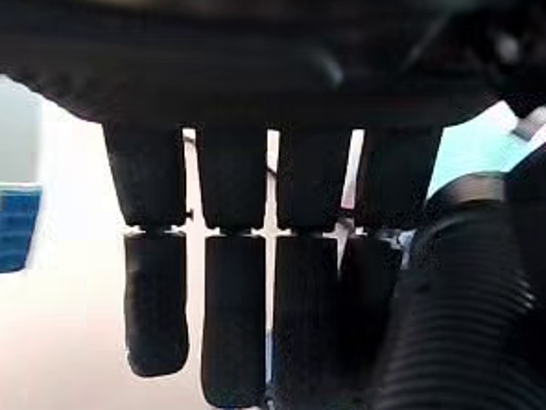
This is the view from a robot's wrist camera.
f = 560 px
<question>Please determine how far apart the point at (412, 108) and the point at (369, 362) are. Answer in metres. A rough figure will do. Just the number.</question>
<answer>0.06</answer>
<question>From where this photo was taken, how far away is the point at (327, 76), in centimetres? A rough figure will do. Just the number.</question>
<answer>7</answer>
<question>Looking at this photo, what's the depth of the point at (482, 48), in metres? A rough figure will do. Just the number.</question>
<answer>0.07</answer>
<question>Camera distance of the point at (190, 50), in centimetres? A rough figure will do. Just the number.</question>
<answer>7</answer>
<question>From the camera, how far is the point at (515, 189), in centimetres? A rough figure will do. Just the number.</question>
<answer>7</answer>
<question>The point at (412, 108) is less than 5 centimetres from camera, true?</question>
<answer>No</answer>
